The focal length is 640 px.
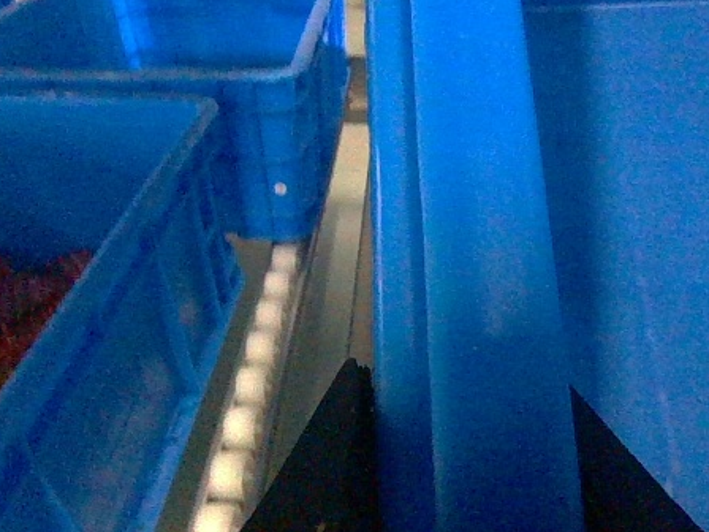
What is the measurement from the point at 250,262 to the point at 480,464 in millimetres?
529

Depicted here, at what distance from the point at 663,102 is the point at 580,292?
0.305ft

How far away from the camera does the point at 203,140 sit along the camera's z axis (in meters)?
0.426

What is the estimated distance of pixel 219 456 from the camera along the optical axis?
16.39 inches

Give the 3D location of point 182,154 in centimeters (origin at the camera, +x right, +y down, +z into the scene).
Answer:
(-10.4, -6.9, 39.3)

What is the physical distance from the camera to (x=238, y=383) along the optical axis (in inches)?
18.13

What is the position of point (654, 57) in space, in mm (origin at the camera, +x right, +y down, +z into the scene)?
(129, -90, 262)

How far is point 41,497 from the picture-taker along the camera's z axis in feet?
0.868

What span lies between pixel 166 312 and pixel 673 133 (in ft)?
0.952

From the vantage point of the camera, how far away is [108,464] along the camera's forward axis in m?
0.326

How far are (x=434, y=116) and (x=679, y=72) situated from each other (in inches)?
9.06

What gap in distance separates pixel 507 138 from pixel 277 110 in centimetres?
43.0

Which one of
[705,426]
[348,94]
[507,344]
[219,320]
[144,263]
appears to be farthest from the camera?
[348,94]

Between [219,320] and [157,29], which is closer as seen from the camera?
[219,320]

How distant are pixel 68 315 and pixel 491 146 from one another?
25.2 centimetres

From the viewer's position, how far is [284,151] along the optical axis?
51.4 centimetres

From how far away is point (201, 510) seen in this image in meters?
0.392

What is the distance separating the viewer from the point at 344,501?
0.071 metres

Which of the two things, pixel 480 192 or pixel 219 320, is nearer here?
pixel 480 192

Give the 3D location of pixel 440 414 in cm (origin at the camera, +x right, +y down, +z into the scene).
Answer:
(1.0, 1.6, 7.1)

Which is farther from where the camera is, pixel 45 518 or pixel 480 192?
pixel 45 518

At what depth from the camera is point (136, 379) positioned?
35.5 centimetres

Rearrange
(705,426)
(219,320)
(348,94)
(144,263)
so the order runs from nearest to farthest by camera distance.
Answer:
(705,426) < (144,263) < (219,320) < (348,94)
